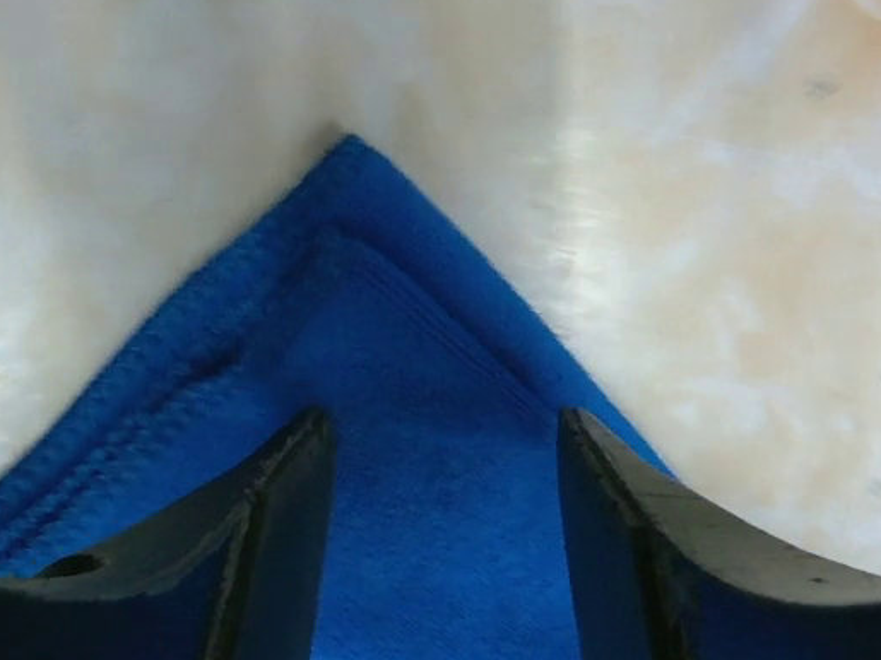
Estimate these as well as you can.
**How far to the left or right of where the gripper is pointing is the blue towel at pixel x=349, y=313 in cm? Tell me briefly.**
From here, 1.9 centimeters to the left.

